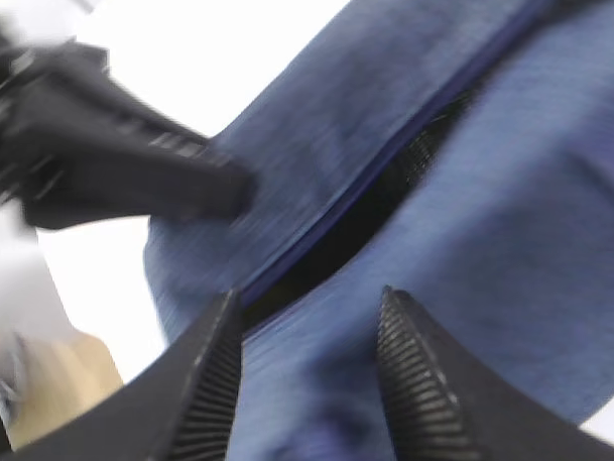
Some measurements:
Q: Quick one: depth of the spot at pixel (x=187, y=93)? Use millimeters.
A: 532 mm
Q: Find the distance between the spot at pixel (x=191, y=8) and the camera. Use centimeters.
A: 59.4 cm
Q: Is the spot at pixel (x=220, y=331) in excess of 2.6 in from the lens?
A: yes
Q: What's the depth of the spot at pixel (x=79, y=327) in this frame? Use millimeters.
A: 472 mm
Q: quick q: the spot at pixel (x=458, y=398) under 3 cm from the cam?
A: no
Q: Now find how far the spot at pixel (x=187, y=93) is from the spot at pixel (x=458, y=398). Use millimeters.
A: 513 mm
